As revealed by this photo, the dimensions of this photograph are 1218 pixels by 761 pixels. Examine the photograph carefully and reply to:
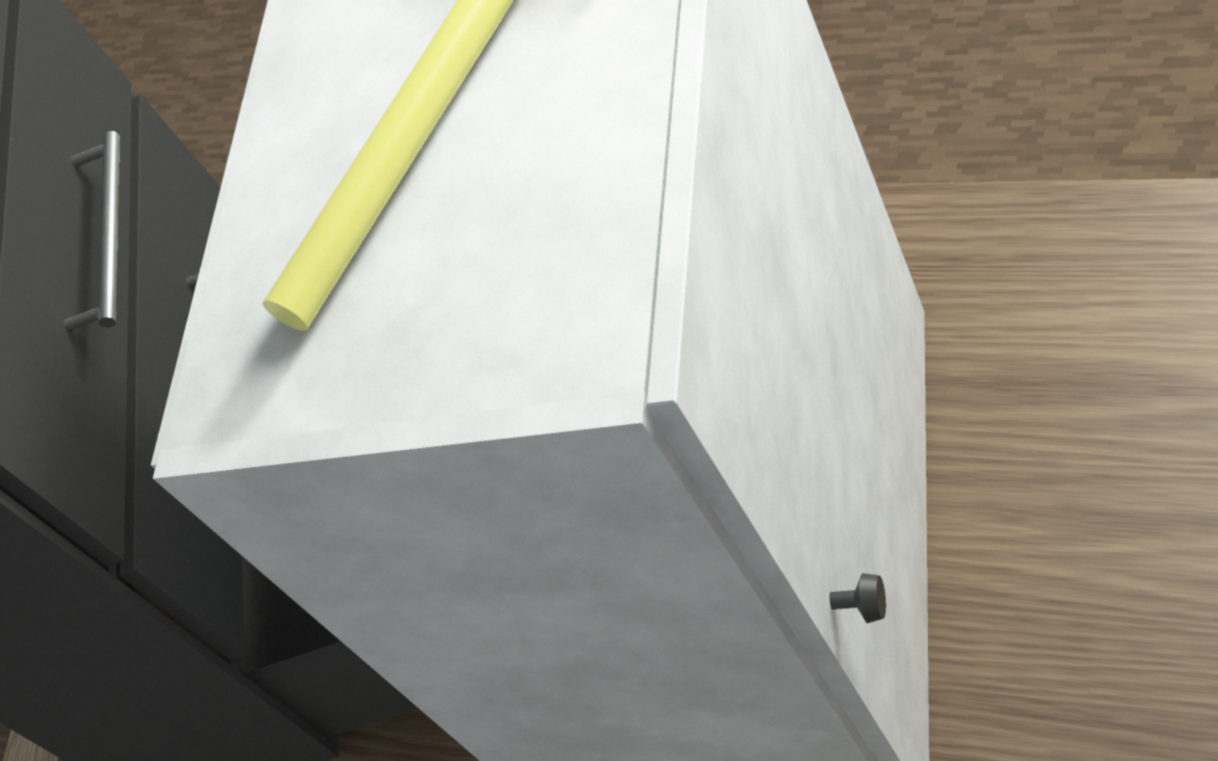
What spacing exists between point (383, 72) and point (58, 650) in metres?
0.480

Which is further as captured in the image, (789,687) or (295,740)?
(295,740)

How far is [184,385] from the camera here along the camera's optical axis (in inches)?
34.14

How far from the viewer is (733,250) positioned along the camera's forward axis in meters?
0.873

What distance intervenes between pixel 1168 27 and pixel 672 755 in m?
1.876

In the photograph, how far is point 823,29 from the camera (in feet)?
9.418

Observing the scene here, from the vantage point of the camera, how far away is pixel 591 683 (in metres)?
1.014

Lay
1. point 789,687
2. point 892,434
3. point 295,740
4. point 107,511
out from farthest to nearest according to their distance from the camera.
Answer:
1. point 295,740
2. point 892,434
3. point 107,511
4. point 789,687

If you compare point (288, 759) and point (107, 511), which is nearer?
point (107, 511)

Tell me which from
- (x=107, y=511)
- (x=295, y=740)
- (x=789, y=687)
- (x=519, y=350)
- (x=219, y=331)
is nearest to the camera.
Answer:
(x=519, y=350)

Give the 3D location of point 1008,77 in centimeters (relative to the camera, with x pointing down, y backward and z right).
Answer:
(-46.0, -268.3, 60.5)

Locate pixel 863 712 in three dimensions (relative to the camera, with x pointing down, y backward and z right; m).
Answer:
(0.195, -1.040, 0.150)

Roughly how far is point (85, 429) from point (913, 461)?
56.7 cm

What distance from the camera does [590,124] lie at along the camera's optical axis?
86.3 cm

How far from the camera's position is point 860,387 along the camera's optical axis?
1.121 meters

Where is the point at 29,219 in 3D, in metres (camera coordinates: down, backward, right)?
(-0.105, -1.148, -0.376)

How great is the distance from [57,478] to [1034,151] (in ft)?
6.031

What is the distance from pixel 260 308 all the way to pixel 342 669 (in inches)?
18.50

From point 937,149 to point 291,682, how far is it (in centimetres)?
165.4

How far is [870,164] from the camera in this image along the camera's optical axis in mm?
2689

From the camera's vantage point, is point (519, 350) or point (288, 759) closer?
point (519, 350)

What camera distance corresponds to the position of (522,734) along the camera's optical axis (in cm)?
109.4

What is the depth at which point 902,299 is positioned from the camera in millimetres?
1296
